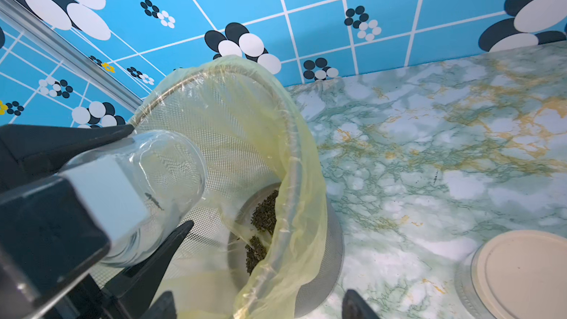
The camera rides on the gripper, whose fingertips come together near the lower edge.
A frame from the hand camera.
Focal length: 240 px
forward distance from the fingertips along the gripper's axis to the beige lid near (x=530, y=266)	3.3 inches.
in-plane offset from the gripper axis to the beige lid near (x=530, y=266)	9.0 inches to the right, 2.8 inches down.
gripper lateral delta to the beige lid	9.0 inches to the right.
